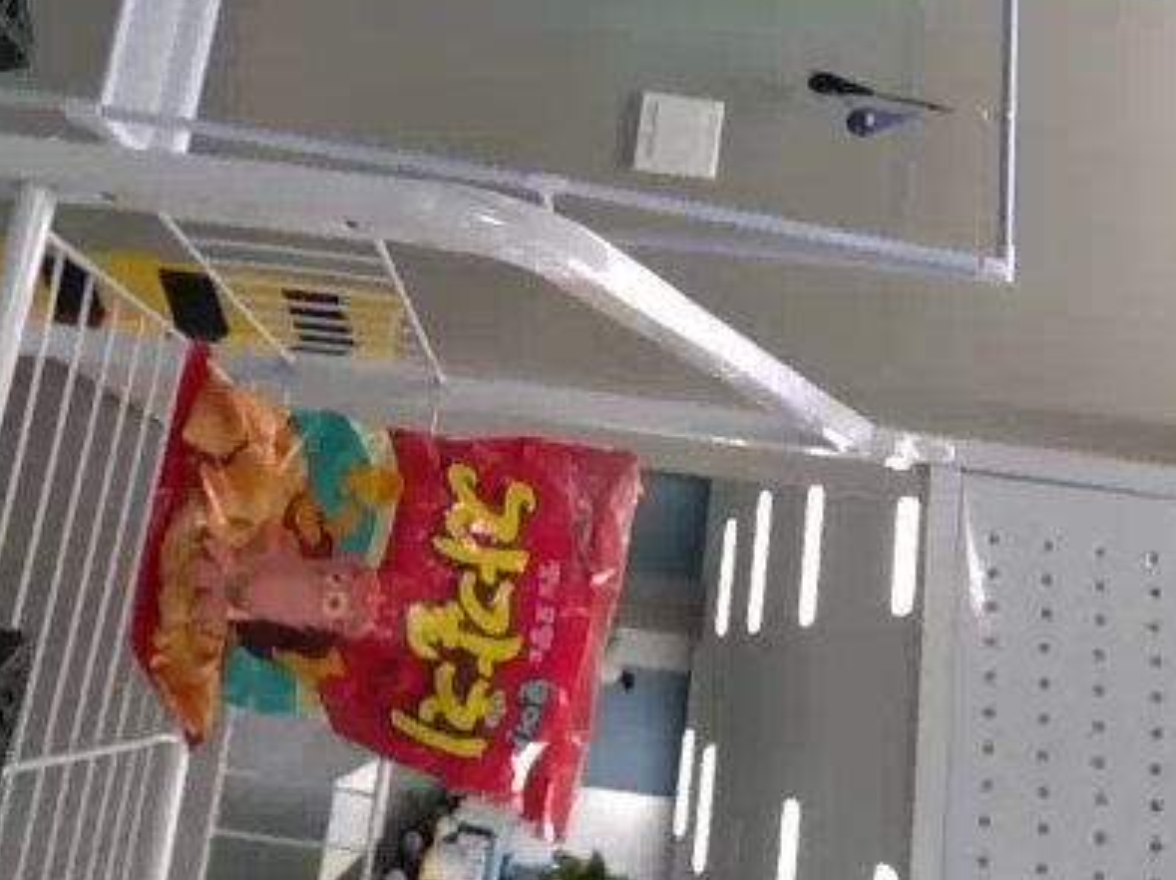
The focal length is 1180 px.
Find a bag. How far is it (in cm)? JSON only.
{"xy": [405, 585], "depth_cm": 48.5}
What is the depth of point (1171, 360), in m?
1.554
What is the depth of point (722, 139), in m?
1.682
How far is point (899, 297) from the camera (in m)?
1.600
